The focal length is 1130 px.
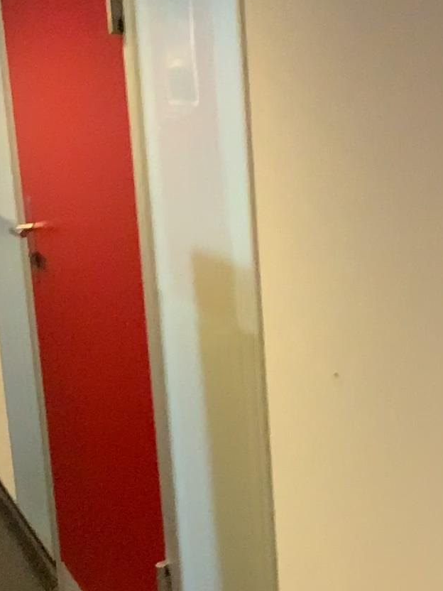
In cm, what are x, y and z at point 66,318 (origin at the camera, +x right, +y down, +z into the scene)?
(-38, 6, 278)

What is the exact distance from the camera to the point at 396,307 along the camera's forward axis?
1273mm

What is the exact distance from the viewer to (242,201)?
1665 millimetres

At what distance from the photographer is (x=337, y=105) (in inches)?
52.5

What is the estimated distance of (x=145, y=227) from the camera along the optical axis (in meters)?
2.10

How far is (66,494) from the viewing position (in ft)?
9.56

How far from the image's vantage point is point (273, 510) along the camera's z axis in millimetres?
1714

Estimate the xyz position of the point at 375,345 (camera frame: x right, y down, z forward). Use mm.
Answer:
(181, 59, 1334)

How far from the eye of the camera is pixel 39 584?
10.5ft

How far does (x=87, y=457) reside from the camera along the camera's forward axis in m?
2.71

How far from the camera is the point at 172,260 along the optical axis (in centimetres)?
198
